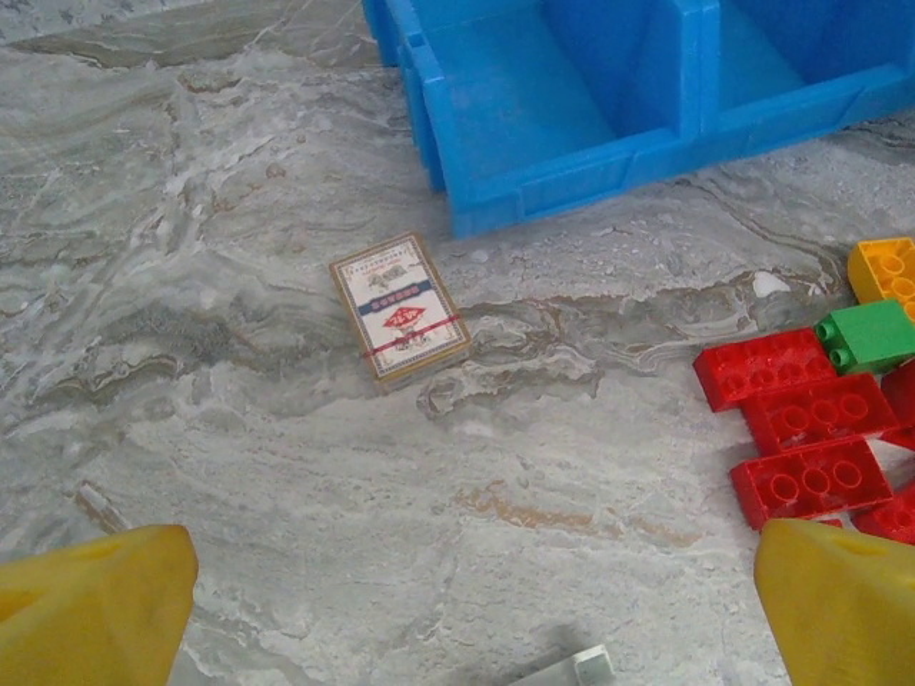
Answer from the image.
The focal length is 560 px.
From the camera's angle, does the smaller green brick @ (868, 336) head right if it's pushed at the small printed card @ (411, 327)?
no
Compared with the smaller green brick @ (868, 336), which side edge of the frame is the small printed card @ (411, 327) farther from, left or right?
right
